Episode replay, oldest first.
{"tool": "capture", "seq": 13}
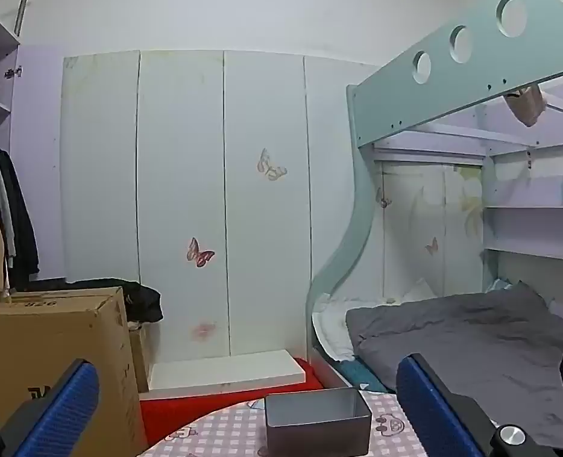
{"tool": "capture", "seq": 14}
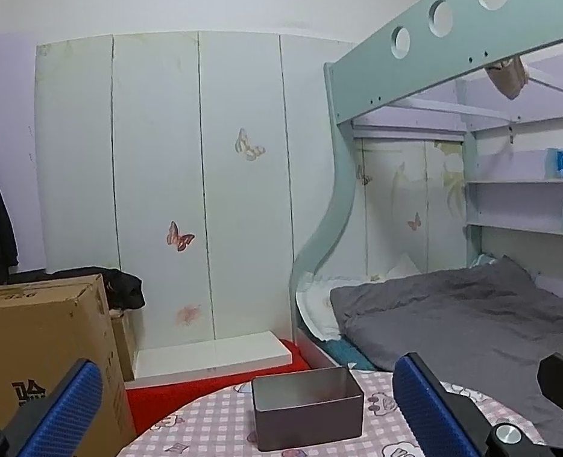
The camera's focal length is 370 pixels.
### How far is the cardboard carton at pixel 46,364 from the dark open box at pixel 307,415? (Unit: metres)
About 0.76 meters.

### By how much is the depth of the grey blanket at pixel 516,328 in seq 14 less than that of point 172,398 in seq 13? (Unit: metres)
0.17 meters.

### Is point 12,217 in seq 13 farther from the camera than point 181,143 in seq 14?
No.

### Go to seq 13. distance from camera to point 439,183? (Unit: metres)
About 1.93 meters.

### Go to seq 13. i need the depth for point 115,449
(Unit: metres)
About 0.87 meters.

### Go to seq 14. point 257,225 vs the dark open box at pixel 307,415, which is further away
Point 257,225.

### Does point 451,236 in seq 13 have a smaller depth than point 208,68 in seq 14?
No.

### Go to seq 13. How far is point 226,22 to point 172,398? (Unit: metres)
About 1.74 meters.

